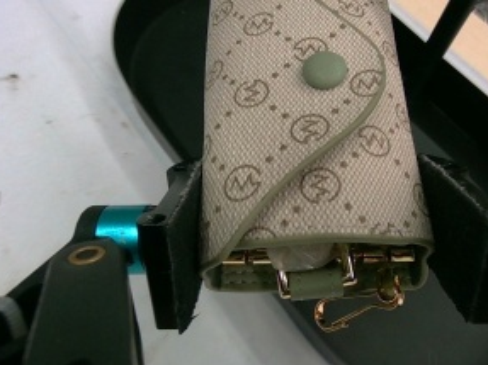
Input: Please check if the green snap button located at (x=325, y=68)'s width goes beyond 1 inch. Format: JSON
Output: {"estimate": false}
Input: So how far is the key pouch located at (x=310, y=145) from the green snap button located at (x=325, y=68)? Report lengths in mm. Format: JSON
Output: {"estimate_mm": 21}
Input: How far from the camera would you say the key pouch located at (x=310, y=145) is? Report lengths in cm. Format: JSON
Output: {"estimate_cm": 8.5}
